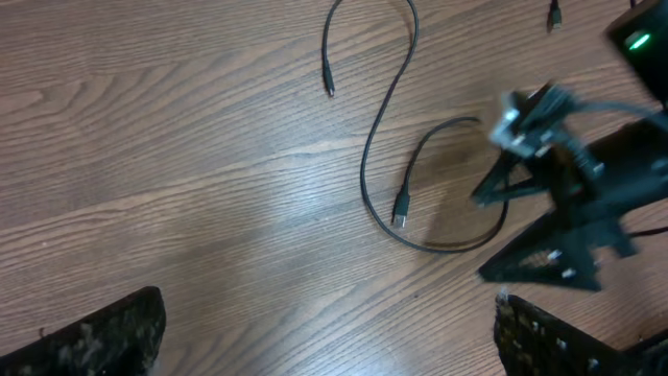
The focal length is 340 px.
Q1. Which one is more in the foreground, point (555, 231) or point (424, 226)?
A1. Point (555, 231)

Q2. What's the distance from my viewpoint to point (617, 241)?
A2. 23.5 cm

Q3. Taking point (169, 294) as the reference, how far behind it is point (529, 78) in depth?
A3. 10.0 cm

Q4. Camera distance of point (348, 283)?
A4. 37.5 cm

